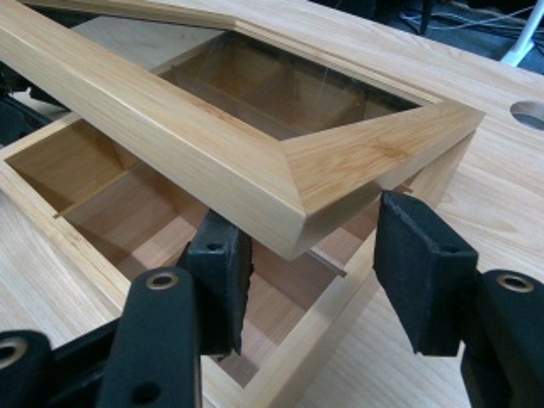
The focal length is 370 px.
[request] Depth estimate for the spot at (38, 238), please. (in m)
[reply] around 0.286 m
[request] Taking depth into account, what's the distance between the spot at (461, 327) and the spot at (90, 131), in m?
[reply] around 0.270 m
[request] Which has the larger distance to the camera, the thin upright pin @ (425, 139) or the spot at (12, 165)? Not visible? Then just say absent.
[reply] absent
